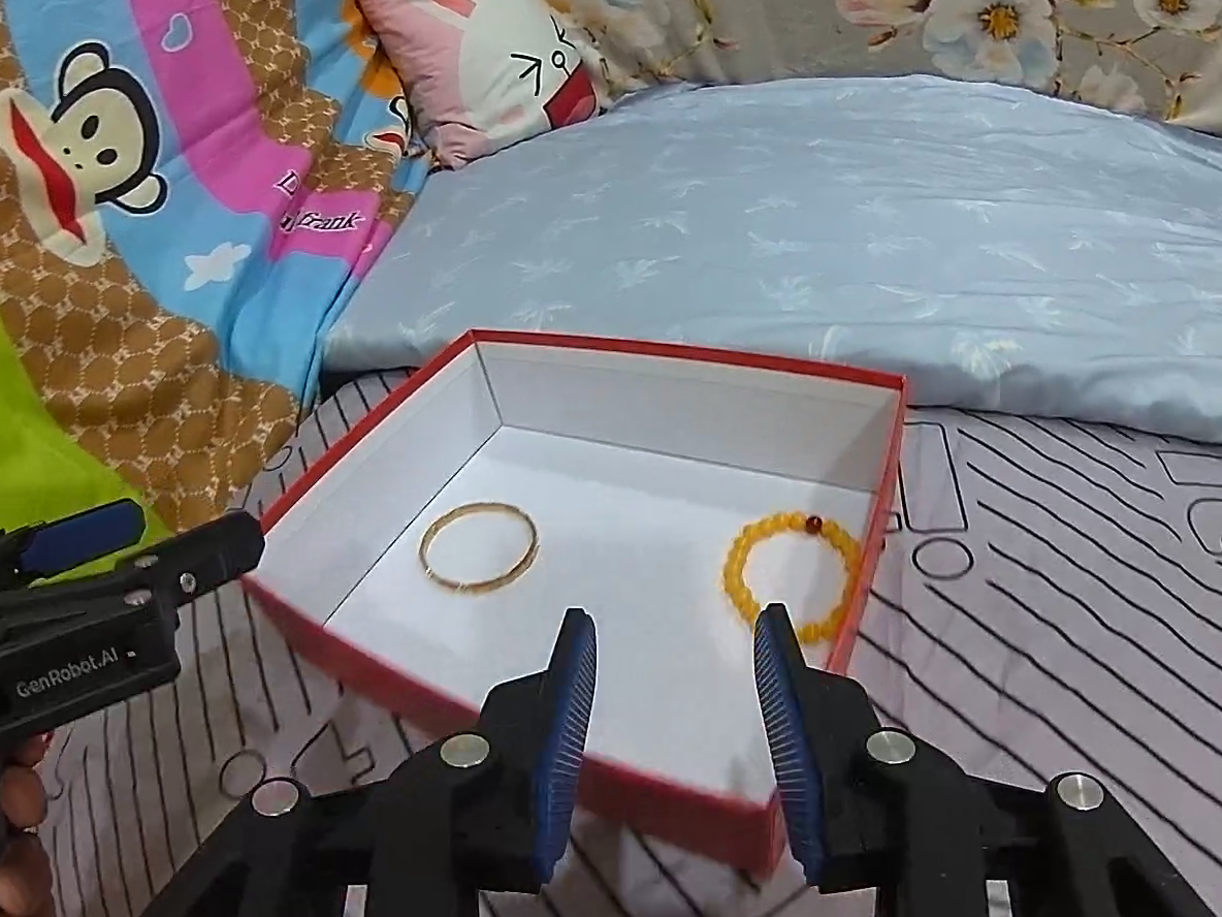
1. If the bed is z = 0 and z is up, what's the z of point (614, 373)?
Approx. 4.4 centimetres.
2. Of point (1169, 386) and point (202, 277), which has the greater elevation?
Point (202, 277).
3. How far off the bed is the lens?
Approx. 20.7 centimetres.
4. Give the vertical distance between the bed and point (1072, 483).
Approx. 0.0 centimetres.
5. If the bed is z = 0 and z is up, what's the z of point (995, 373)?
Approx. 2.6 centimetres.
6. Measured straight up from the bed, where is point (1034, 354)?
Approx. 3.3 centimetres.
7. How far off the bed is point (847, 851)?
Approx. 13.1 centimetres.
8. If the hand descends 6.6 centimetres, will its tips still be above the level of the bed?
Yep.
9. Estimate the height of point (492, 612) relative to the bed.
Approx. 0.0 centimetres.
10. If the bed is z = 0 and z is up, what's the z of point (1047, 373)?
Approx. 2.8 centimetres.
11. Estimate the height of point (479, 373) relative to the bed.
Approx. 3.5 centimetres.
